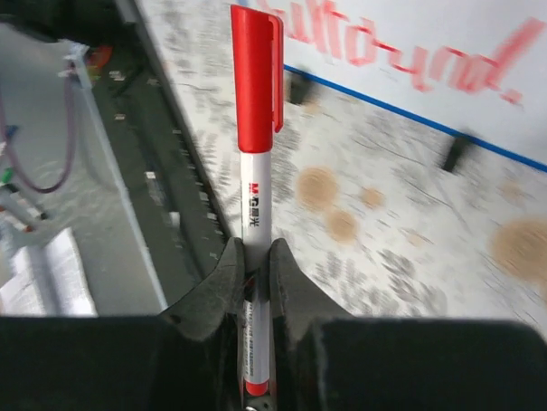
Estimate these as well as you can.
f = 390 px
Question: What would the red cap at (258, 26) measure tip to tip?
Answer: 3.7 cm

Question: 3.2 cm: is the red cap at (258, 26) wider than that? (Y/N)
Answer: N

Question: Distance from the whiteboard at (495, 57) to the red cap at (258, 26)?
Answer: 17.6 cm

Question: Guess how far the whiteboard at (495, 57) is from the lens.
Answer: 21.2 cm

